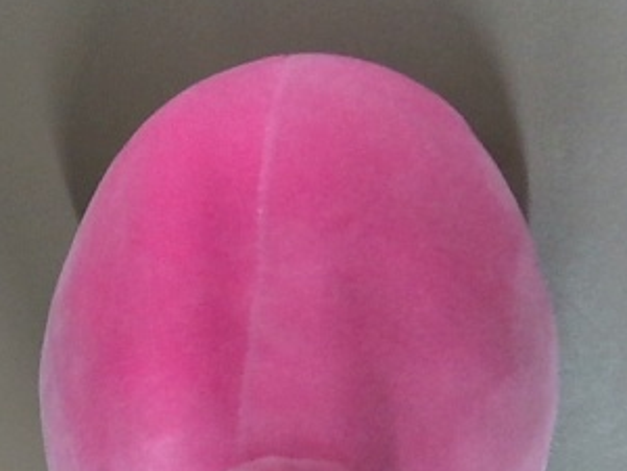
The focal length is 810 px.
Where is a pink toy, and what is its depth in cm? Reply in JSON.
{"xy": [295, 375], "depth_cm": 15.5}
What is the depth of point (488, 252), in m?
0.19
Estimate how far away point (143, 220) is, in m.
0.18
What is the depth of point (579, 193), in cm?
24.9
